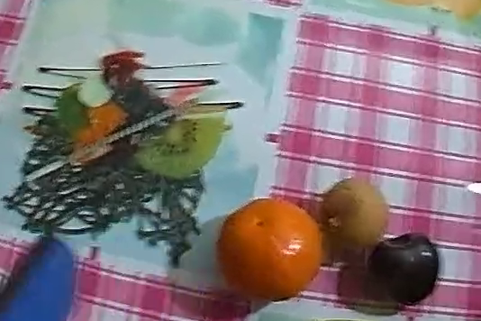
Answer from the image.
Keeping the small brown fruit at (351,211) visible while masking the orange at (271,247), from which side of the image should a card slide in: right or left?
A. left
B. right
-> A
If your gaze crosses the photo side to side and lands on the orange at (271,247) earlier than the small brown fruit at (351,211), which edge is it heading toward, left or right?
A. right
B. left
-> A
